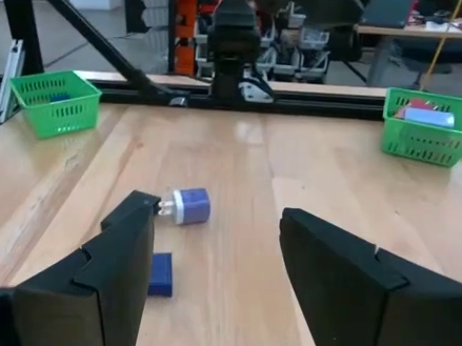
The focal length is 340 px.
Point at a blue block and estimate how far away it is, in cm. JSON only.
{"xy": [161, 268], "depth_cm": 27.9}
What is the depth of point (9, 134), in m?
0.52
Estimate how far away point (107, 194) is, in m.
0.39
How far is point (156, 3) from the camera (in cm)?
258.2
